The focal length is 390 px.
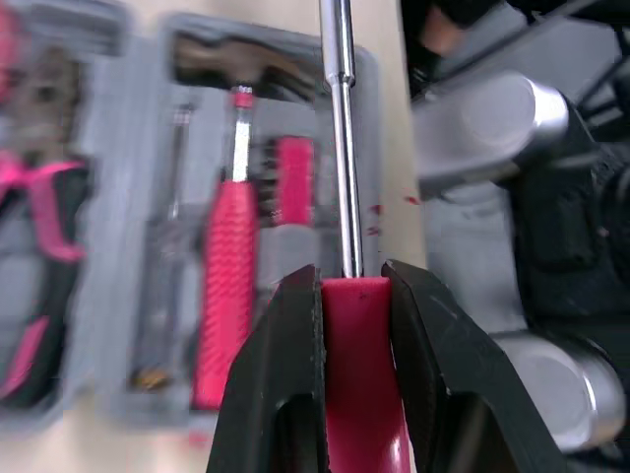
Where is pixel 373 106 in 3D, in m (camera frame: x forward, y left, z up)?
(0.205, -0.029, 0.068)

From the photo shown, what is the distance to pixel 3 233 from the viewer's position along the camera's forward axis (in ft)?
0.51

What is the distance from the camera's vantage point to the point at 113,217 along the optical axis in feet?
0.53

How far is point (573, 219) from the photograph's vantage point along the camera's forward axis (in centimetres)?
29.5

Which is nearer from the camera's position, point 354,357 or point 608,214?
point 354,357

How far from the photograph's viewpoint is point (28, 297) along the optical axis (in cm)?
15.2

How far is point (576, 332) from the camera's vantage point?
30.0 cm

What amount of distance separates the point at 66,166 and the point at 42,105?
3.0 cm

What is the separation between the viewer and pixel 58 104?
17.0 cm

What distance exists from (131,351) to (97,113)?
105 millimetres

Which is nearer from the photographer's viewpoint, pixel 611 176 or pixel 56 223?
pixel 56 223

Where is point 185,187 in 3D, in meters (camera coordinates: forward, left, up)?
(0.176, 0.060, 0.022)

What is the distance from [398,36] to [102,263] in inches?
8.29

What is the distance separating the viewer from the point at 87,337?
0.15 m

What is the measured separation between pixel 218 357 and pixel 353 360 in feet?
0.30

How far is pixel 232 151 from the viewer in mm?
184

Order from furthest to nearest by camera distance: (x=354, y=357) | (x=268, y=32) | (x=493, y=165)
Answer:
(x=493, y=165) > (x=268, y=32) > (x=354, y=357)

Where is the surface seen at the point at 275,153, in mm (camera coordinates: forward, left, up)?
(188, 21, 40)

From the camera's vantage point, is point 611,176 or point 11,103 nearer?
point 11,103

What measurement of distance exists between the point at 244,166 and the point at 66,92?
3.34 inches

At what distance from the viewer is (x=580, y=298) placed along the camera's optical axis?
0.954 feet

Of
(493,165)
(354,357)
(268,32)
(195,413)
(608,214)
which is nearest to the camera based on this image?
(354,357)

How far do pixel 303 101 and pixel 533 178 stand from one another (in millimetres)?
236
